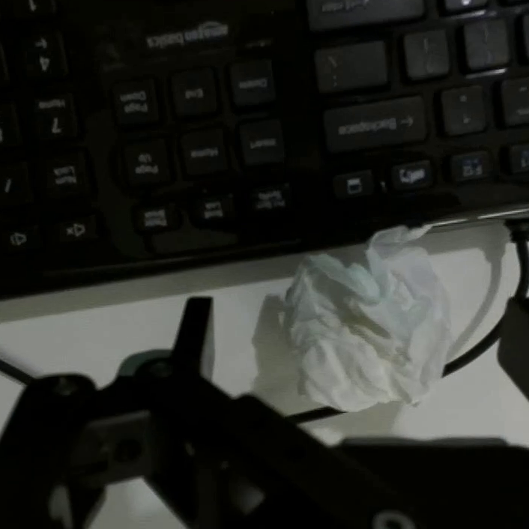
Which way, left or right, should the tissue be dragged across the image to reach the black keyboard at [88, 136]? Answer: Left
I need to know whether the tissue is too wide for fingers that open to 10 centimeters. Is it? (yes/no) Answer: No
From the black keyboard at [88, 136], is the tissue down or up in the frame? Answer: Down
